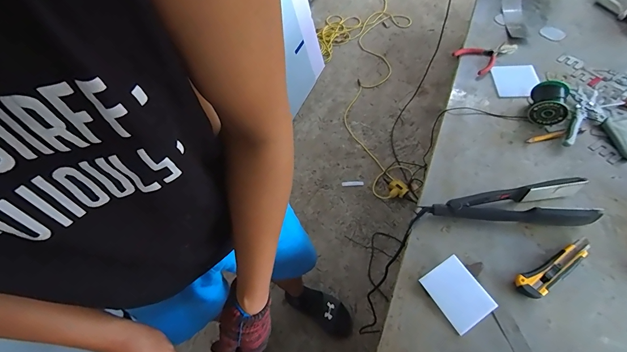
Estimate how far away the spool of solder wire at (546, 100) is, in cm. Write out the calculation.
Edge pixels: (548, 80), (548, 125)
Actual span across the view ≈ 10.2 cm
Span in pixels = 125 - 80 = 45 px
Focal length ≈ 320 px
Depth = focal length × actual span / span in pixels = 320 × 10.2 / 45 = 72.5 cm
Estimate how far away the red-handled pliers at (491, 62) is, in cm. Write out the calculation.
Edge pixels: (452, 55), (518, 48)
Actual span across the view ≈ 17.5 cm
Span in pixels = √((518 - 452)² + (55 - 48)²) = 66 px
Depth = focal length × actual span / span in pixels = 320 × 17.5 / 66 = 84.8 cm
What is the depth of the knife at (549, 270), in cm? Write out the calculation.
Edge pixels: (517, 289), (590, 246)
Actual span across the view ≈ 14.5 cm
Span in pixels = √((590 - 517)² + (289 - 246)²) = 85 px
Depth = focal length × actual span / span in pixels = 320 × 14.5 / 85 = 54.6 cm
